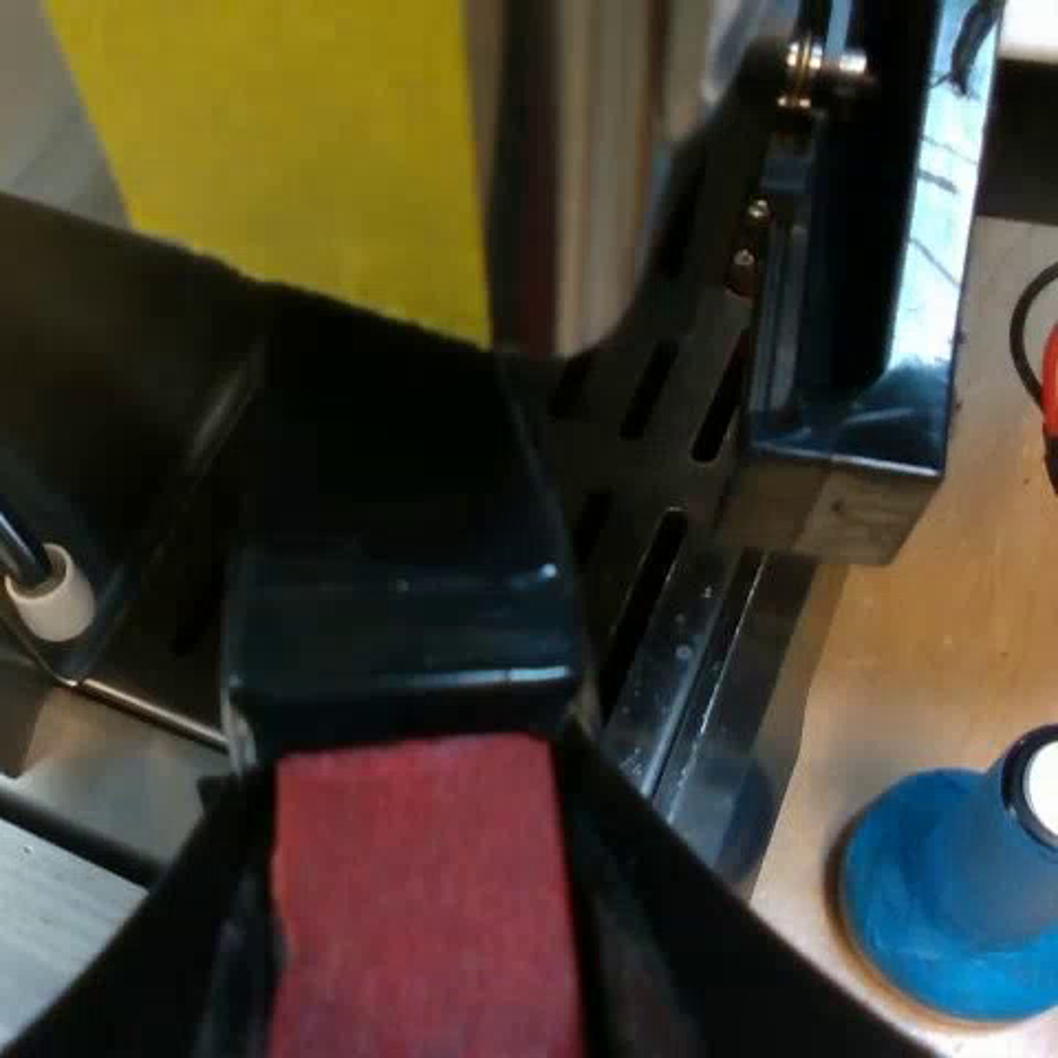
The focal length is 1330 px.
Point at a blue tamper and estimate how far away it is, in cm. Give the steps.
Pixel: (948, 893)
Endpoints: (946, 770), (946, 1015)
Apparent size = 1015 - 770 = 245 px
Physical size: about 4.9 cm
Distance from the camera = focal length * physical size / apparent size = 1330 * 4.9 / 245 = 26.6 cm
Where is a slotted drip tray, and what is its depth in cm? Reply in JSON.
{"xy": [651, 452], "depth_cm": 27.1}
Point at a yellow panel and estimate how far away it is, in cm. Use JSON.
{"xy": [287, 133], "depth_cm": 7.5}
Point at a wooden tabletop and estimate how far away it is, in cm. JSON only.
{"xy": [948, 618], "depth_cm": 30.8}
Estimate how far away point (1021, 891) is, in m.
0.234
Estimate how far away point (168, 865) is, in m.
0.096
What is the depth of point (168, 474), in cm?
27.1
